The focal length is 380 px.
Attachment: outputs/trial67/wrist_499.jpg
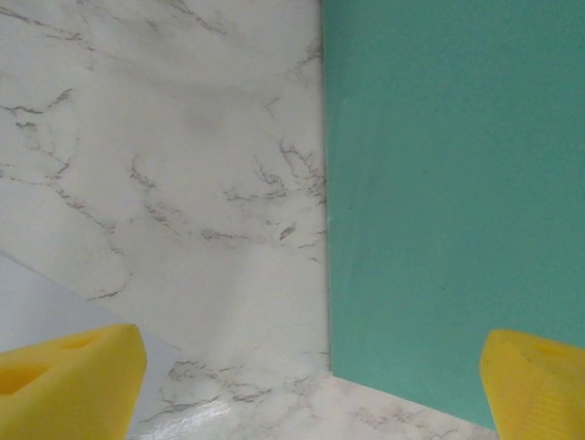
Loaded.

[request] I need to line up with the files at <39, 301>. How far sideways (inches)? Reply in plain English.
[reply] Something like 4.9in left.
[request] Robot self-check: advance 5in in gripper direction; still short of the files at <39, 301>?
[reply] no
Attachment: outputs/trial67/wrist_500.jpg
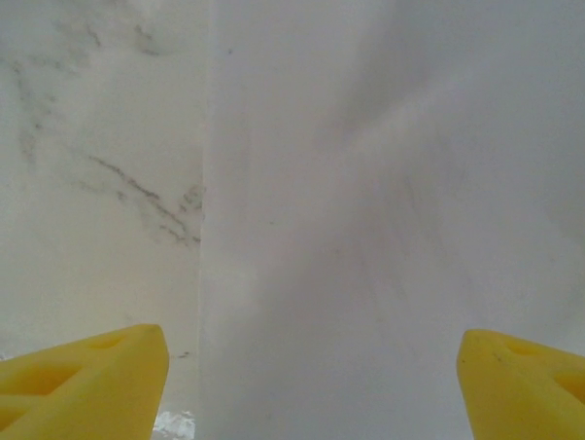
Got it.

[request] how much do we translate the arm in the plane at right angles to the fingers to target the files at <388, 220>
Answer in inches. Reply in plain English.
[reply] It needs 1.1in right and 0.2in up.
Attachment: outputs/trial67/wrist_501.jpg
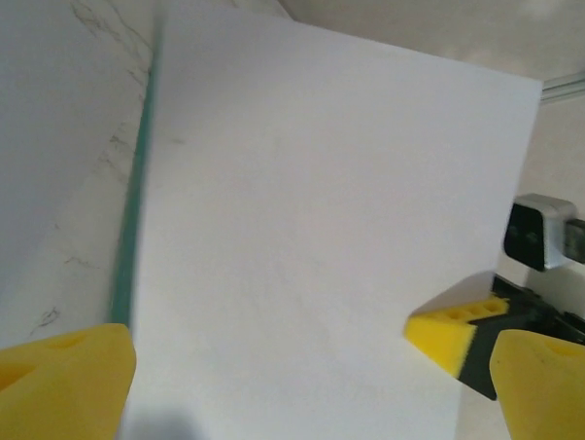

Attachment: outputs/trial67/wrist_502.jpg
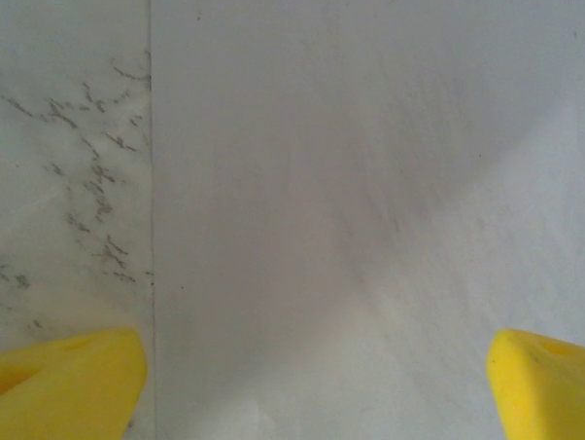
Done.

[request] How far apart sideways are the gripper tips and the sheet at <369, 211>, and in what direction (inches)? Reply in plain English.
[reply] 0.6in right, roughly.
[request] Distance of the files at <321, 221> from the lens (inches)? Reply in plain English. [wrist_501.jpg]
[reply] Close to 8.7in.
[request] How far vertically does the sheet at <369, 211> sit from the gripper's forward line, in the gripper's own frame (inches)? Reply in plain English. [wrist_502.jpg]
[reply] The sheet at <369, 211> is 0.8in up.
